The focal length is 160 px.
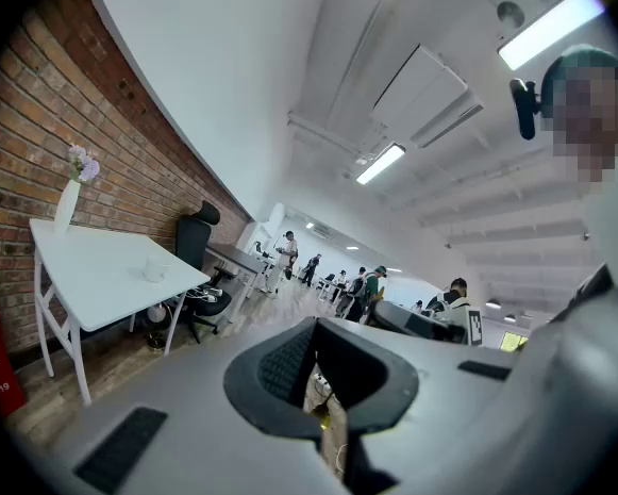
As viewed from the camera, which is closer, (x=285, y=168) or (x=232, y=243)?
(x=232, y=243)

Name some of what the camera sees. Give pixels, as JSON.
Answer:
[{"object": "cup", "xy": [153, 270]}]

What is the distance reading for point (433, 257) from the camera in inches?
158.77

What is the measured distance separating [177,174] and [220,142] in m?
0.410

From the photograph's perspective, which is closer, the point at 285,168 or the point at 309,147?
the point at 309,147

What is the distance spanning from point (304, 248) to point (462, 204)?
4772 millimetres

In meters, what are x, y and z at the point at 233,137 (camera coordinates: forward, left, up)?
(1.137, 0.654, 0.926)

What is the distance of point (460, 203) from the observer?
251.4cm

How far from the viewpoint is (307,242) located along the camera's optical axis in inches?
227.27

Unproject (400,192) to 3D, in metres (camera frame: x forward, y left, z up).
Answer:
(3.259, -2.104, 1.266)

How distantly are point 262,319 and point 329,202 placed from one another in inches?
115.93

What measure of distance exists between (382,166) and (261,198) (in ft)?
7.377

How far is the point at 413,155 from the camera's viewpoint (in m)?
2.129

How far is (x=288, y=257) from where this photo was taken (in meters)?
4.235

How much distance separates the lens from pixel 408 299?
181.86 inches

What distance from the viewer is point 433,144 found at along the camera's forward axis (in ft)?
5.591

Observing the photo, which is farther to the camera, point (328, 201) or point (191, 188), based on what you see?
point (328, 201)

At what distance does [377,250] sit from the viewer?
401.0 centimetres
